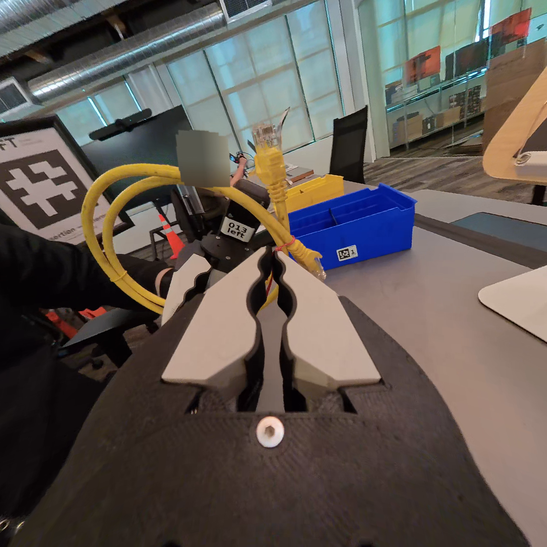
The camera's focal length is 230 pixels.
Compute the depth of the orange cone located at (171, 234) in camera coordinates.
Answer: 3.592 meters
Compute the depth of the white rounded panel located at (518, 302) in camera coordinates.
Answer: 0.295 meters
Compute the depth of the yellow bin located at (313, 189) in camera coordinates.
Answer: 0.916 meters
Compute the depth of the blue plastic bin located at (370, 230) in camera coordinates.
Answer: 0.462 meters
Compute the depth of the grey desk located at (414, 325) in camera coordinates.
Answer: 0.323 meters
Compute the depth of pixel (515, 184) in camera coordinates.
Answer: 1.979 meters
